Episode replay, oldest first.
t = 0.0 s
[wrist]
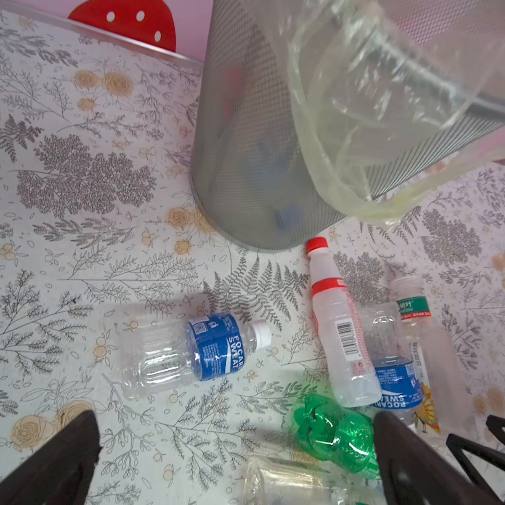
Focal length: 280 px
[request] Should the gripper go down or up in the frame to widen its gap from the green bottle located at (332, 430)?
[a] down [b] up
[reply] b
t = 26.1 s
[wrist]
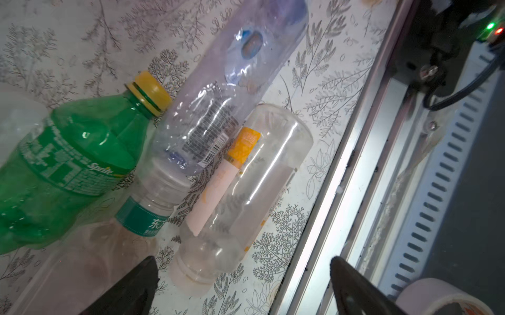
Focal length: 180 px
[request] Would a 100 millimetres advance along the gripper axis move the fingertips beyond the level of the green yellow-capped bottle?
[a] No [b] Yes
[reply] b
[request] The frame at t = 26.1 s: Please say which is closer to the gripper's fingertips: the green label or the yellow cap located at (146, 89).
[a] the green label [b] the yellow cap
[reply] a
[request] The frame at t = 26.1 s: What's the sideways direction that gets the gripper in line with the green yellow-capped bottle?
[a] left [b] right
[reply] a
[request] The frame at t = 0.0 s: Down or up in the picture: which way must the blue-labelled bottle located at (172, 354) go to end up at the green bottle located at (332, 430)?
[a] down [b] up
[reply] a
